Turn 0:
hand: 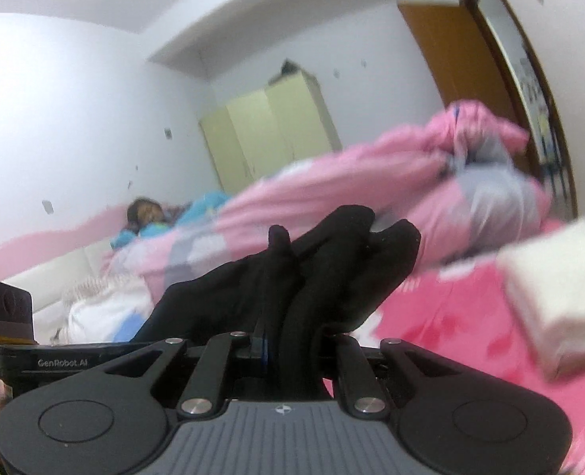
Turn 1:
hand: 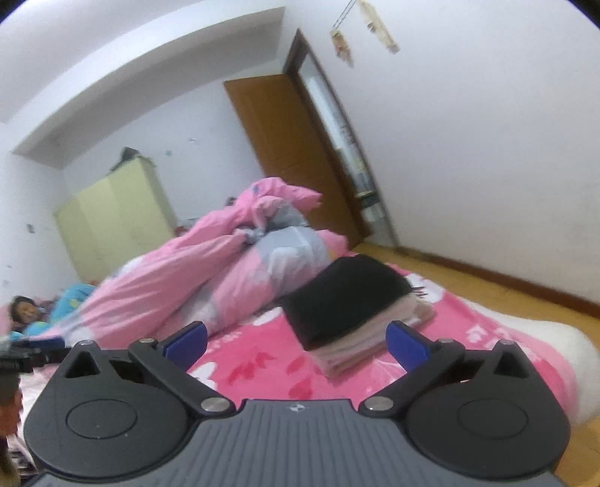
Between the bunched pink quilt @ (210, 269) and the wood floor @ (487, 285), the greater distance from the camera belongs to the wood floor.
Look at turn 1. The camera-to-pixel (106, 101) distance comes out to 2.1m.
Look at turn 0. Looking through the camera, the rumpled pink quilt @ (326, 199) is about 0.7m away.
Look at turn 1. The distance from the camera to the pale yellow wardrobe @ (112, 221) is 2.0m.
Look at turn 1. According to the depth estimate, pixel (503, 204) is 1.0m from the camera.
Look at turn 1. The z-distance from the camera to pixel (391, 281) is 0.5m.
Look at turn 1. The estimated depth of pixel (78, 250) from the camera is 2.0m.
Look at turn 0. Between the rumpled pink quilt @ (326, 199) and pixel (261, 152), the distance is 1.8m.
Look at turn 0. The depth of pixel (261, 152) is 2.3m.
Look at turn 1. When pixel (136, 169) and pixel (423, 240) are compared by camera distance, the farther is pixel (136, 169).
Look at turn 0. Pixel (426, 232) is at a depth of 0.6m.
